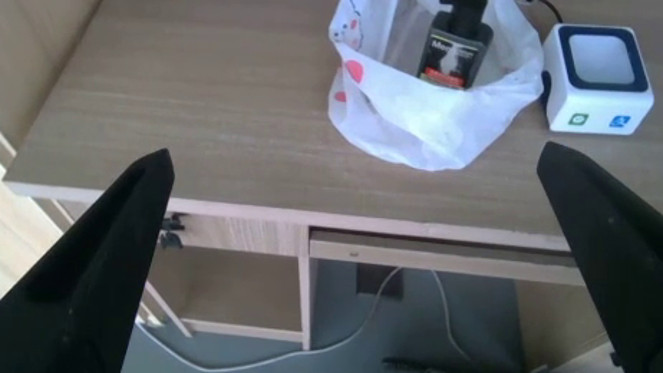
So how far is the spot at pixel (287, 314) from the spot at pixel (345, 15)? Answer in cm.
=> About 65.6 cm.
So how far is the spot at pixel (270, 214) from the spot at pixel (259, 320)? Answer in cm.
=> About 57.5 cm.
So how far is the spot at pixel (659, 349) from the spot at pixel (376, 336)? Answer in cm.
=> About 102.5 cm.
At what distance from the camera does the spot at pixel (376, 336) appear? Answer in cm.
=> The depth is 106.8 cm.
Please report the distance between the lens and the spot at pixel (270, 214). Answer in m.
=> 0.461 m, roughly.
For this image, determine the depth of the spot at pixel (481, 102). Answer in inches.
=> Roughly 17.2 in from the viewpoint.
